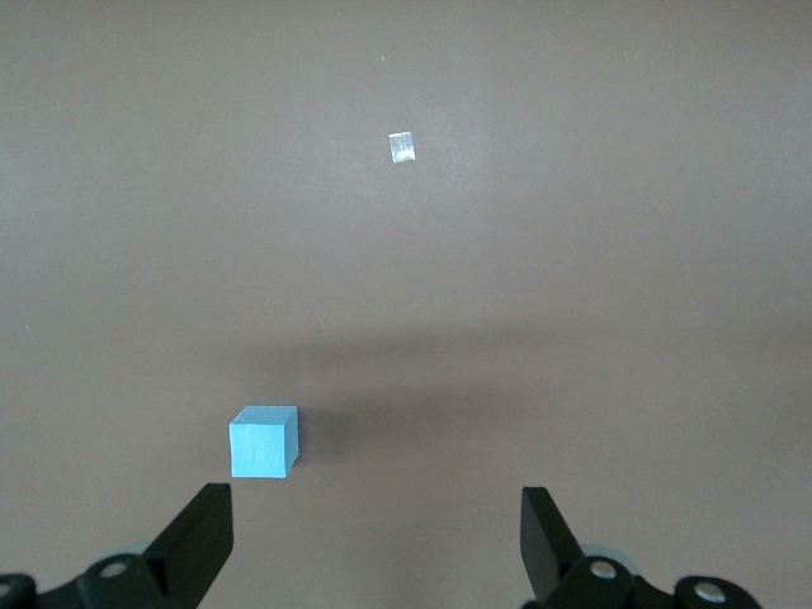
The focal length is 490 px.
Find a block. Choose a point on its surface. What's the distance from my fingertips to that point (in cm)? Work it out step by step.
Where the fingertips would meet: pixel (379, 495), depth ≈ 16.4 cm
Block: pixel (264, 442), depth ≈ 52.1 cm
Ahead = object depth - fingertip depth = 52.1 - 16.4 = 35.7 cm
Right of the fingertips ≈ -14.4 cm
Down from the fingertips ≈ 7.8 cm
Distance = sqrt(ahead^2 + right^2 + down^2) = sqrt(35.7^2 + (-14.4)^2 + 7.8^2) = 39.3 cm
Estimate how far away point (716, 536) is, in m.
0.613
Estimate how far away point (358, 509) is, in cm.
60.6
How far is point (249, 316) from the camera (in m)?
0.563
